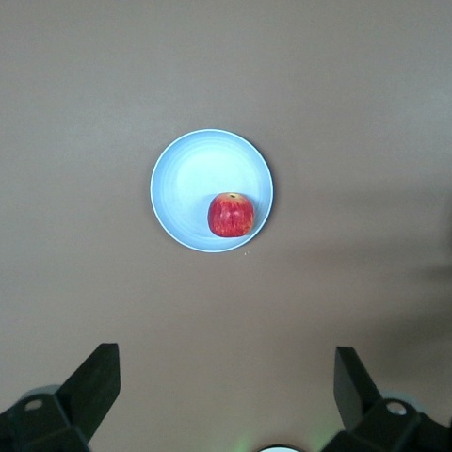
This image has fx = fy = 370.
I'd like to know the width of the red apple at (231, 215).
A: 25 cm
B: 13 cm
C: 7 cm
C

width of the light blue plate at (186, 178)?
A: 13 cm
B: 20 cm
B

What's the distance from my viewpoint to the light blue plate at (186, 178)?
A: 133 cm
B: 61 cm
B

